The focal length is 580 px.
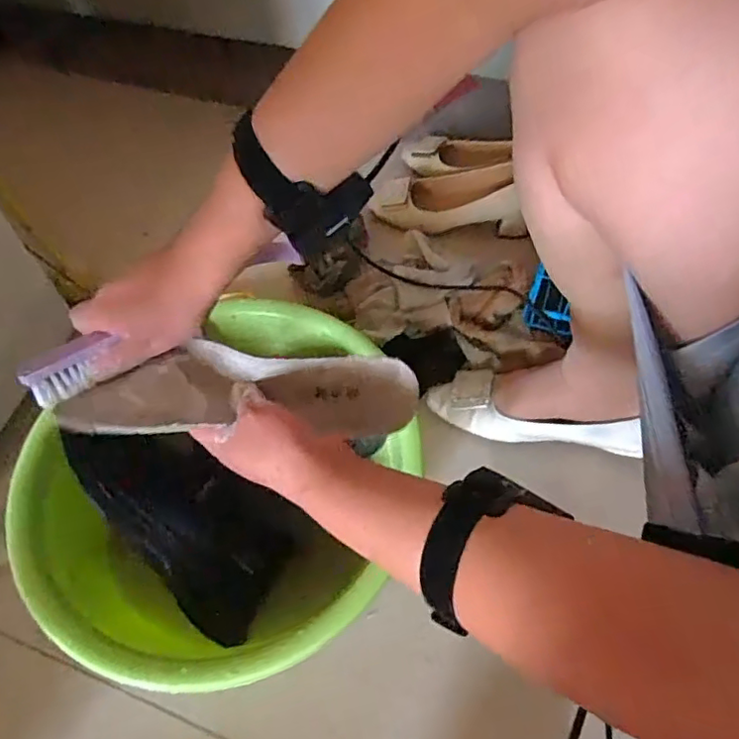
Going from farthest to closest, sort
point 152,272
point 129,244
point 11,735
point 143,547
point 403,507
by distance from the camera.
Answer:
point 129,244 > point 11,735 > point 143,547 > point 152,272 > point 403,507

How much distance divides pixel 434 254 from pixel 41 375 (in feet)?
1.849

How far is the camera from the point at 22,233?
2.404 ft

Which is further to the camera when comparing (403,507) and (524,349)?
(524,349)

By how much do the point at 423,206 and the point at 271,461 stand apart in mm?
591

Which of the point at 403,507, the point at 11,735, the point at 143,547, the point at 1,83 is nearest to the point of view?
the point at 403,507

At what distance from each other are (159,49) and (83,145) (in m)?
0.473

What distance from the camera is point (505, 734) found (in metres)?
0.510

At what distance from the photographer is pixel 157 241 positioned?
156.2 cm

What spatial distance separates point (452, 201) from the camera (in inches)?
33.77

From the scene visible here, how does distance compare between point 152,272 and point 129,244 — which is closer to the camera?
point 152,272

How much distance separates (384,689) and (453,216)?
0.605 m

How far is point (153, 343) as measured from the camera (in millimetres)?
416

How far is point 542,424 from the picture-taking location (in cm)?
62.8

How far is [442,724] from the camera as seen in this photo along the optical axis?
1.723ft

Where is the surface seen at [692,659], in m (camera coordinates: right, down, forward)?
(0.118, 0.106, 0.213)

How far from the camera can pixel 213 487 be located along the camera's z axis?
21.40 inches

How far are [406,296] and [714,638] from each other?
0.582 metres

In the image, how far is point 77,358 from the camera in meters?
0.421

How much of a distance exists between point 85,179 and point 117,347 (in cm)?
124.2

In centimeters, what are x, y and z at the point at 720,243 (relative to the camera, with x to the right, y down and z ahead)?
(18.4, -6.6, 30.6)

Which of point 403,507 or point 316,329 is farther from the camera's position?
point 316,329

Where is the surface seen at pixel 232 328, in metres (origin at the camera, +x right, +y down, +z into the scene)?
(-0.146, -0.044, 0.620)
